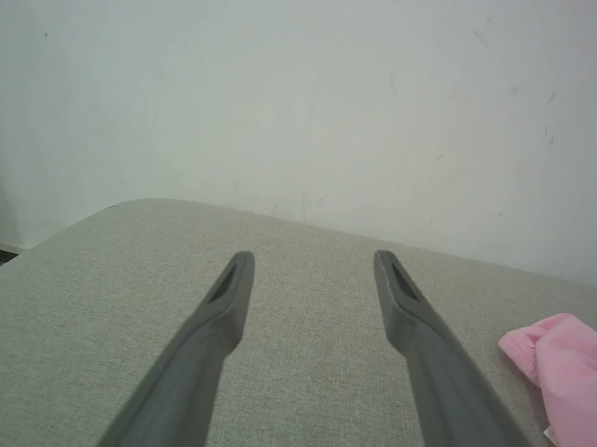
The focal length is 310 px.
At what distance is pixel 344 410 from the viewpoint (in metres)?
0.22

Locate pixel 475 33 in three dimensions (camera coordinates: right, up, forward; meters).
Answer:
(0.277, 0.300, 0.451)

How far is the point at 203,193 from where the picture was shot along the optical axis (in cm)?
67.4

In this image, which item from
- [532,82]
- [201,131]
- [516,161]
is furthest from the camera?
[201,131]

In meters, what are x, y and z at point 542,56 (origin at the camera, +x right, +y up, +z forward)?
(0.387, 0.267, 0.443)

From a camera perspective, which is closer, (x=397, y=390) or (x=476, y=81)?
(x=397, y=390)

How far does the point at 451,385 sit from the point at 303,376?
19.6cm

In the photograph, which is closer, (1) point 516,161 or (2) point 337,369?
(2) point 337,369

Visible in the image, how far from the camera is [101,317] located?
27.3 centimetres

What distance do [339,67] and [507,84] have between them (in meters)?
0.28

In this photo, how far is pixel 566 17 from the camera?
414 millimetres

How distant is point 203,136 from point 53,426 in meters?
0.51

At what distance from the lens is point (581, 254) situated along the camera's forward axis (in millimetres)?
573

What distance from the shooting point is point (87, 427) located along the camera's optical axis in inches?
7.82

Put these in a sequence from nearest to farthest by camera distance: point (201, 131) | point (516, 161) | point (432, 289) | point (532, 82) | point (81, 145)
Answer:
point (432, 289), point (532, 82), point (516, 161), point (201, 131), point (81, 145)

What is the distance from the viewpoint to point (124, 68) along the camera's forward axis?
0.58 m

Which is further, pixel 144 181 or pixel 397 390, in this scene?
pixel 144 181

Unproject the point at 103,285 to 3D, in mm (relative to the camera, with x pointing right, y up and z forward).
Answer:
(-186, -60, 310)

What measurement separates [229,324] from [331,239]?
368mm

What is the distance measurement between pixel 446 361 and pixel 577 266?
75.6 cm

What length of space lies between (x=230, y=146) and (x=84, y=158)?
0.34 m

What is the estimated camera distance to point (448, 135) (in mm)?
525

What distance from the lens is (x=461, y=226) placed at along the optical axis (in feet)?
1.96
